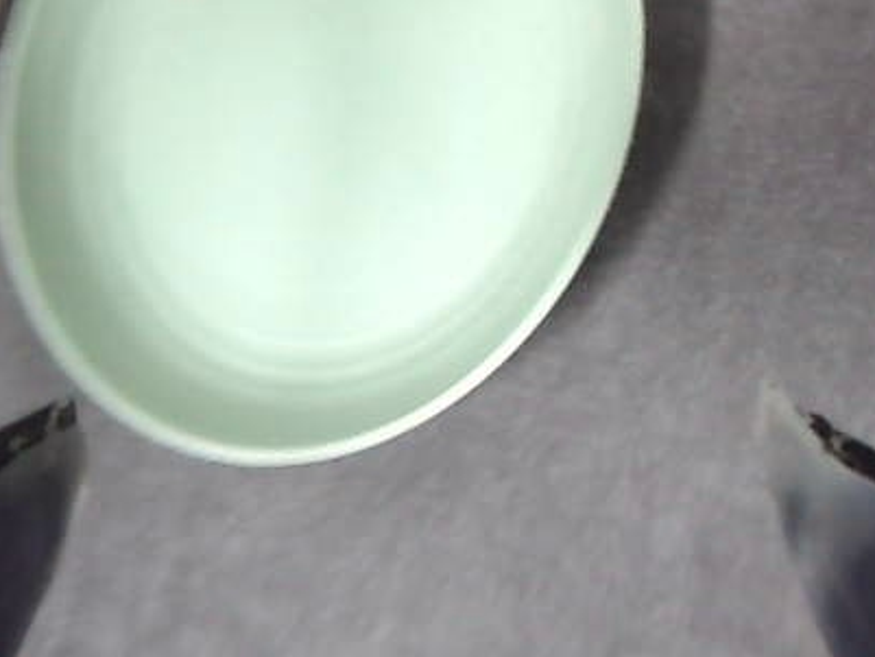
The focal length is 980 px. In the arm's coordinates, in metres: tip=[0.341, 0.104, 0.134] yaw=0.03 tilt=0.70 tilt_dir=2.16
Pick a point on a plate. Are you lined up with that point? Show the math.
Plate: at (315, 86)
Spot straight below the gripper: (624, 437)
Gap right in the image ≈ -0.078 m
Gap up in the image ≈ 0.093 m
Image right, in the arm's axes = (cos(yaw), sin(yaw)) = (cos(0.03), sin(0.03)) = (1.000, 0.030)
Image up, in the arm's axes = (-sin(yaw), cos(yaw)) = (-0.030, 1.000)
Move = gap right * image right + gap up * image up = -0.078 * (1.000, 0.030) + 0.093 * (-0.030, 1.000) = (-0.081, 0.091) m
New position = tip + move = (0.341, 0.104) + (-0.081, 0.091) = (0.260, 0.195) m
Length of the move = sqrt((-0.081)^2 + 0.091^2) = 0.122 m
Lined up (within 0.02 m)? 0.122 >= 0.02, so no
